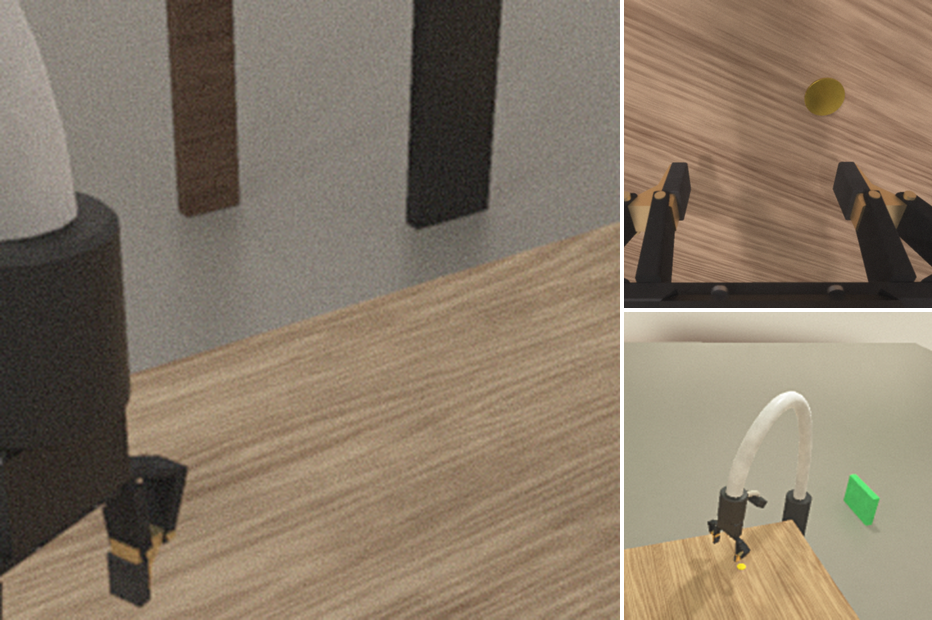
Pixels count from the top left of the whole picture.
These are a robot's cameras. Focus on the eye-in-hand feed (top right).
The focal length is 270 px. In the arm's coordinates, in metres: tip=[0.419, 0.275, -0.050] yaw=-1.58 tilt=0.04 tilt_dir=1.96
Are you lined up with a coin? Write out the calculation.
Coin: at (824, 96)
Going straight down, the gripper lands at: (760, 131)
Error right in the picture ≈ 0.038 m
Error up in the picture ≈ 0.026 m
Picture right, in the arm's axes = (cos(yaw), sin(yaw)) = (cos(-1.58), sin(-1.58)) = (-0.009, -1.000)
Picture up, in the arm's axes = (-sin(yaw), cos(yaw)) = (1.000, -0.009)
Move = error right × picture right + error up × picture up = 0.038 × (-0.009, -1.000) + 0.026 × (1.000, -0.009) = (0.026, -0.038) m
New position = tip + move = (0.419, 0.275) + (0.026, -0.038) = (0.445, 0.237) m
Distance to move = √(0.026² + (-0.038)²) = 0.046 m
Lined up (within 0.02 m)? 0.046 ≥ 0.02, so no
